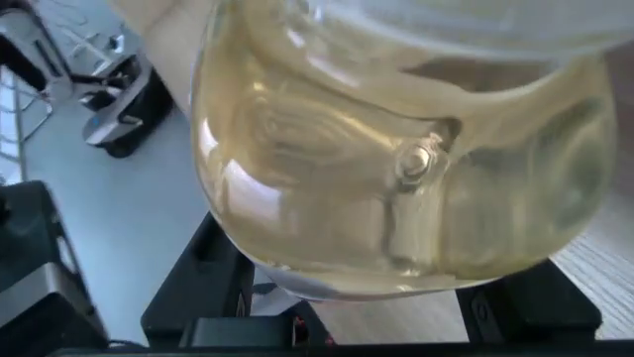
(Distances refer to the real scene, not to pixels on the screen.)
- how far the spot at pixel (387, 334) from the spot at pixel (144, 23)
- 85.7 cm
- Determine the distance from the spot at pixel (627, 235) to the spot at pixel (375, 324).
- 21.5 cm
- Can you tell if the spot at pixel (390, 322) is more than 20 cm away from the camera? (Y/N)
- Y
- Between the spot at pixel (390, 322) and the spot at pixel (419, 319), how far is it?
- 2.5 cm
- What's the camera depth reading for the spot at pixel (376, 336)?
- 29.4 cm
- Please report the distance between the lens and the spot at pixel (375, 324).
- 29.3 cm
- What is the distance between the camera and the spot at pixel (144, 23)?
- 77.9 cm
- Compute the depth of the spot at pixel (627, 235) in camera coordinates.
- 25.5 cm
